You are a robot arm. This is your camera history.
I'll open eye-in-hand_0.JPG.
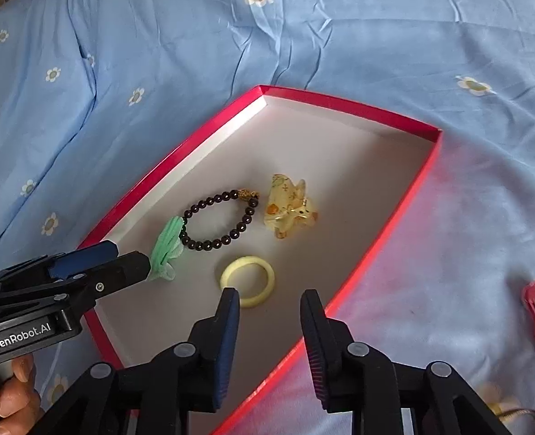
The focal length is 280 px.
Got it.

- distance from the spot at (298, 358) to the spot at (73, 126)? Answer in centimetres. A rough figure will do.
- It comes to 74 centimetres.
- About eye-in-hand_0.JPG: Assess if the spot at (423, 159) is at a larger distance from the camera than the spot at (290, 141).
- No.
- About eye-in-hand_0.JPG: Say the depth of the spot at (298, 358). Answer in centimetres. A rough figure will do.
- Somewhere near 14 centimetres.
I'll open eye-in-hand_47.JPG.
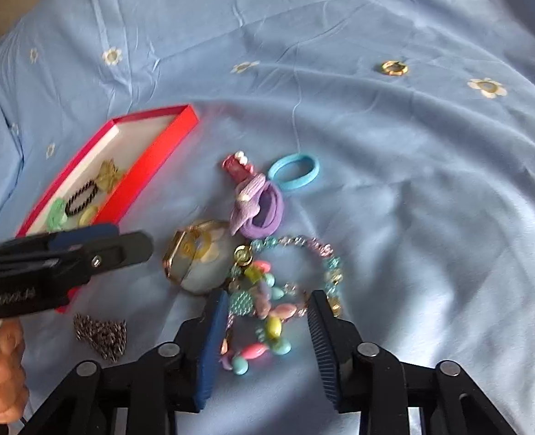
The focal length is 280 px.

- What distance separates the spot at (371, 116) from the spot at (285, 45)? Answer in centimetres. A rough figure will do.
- That's roughly 24 centimetres.
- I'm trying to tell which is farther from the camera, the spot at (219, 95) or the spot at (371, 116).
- Probably the spot at (219, 95).
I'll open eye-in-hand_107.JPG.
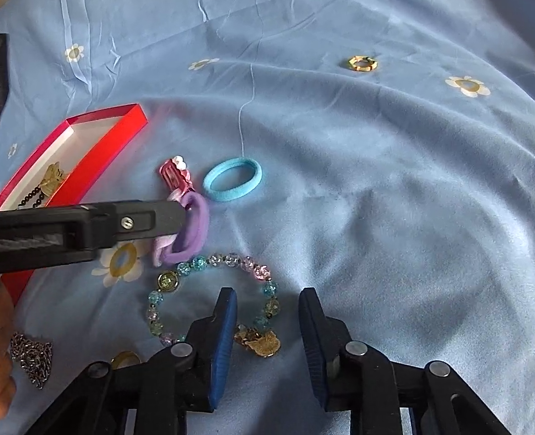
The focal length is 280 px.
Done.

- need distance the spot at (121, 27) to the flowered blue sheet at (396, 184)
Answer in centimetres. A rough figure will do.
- That's roughly 55 centimetres.
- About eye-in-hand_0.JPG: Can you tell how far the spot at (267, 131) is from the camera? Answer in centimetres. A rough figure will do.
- Depth: 28 centimetres.
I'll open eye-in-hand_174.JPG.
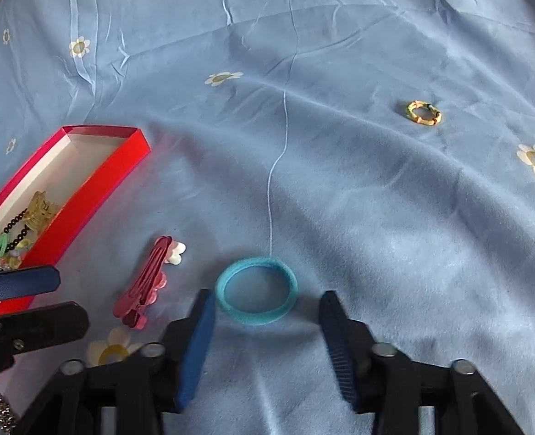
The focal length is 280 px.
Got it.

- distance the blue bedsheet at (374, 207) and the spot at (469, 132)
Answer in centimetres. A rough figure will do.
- Looks like 12 centimetres.
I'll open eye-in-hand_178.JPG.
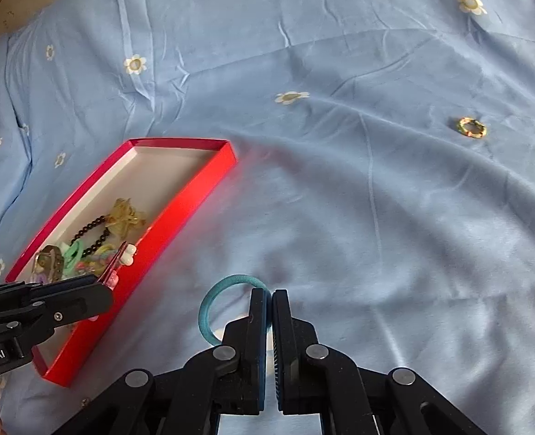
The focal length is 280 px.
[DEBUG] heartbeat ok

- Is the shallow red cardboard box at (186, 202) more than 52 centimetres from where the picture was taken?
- No.
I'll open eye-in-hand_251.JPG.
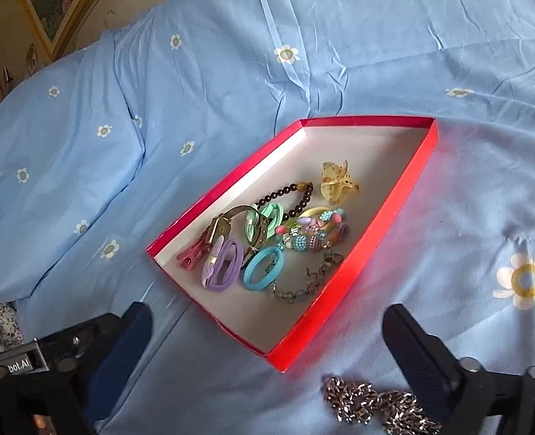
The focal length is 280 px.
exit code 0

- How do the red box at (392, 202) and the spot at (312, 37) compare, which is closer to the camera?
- Going with the red box at (392, 202).
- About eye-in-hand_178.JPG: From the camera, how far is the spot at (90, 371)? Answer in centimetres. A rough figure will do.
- It's 16 centimetres away.
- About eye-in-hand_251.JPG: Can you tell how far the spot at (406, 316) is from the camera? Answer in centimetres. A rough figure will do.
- Depth: 9 centimetres.
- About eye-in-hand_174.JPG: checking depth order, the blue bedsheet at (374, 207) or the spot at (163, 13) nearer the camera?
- The blue bedsheet at (374, 207) is nearer.
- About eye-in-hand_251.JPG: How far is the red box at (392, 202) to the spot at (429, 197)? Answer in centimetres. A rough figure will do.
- Around 5 centimetres.
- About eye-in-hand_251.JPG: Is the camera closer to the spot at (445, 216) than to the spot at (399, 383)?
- No.
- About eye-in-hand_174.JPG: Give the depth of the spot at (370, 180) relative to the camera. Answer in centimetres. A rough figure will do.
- The depth is 15 centimetres.
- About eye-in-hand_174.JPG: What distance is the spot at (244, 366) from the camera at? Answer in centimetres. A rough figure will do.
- 11 centimetres or so.
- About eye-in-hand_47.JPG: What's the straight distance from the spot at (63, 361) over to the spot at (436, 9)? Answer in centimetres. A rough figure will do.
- It's about 63 centimetres.
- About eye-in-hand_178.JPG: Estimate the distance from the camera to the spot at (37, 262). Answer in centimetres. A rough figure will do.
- About 25 centimetres.
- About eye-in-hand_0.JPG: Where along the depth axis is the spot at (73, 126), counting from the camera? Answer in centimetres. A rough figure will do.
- The spot at (73, 126) sits about 57 centimetres away.
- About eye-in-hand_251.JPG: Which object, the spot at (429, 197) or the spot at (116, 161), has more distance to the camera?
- The farther one is the spot at (116, 161).
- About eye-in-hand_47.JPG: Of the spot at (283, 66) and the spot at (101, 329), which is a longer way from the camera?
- It would be the spot at (283, 66).
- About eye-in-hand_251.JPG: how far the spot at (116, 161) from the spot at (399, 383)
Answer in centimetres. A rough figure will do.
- It's about 83 centimetres.
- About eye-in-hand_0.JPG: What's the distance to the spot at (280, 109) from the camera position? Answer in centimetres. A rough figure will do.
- Maybe 30 centimetres.
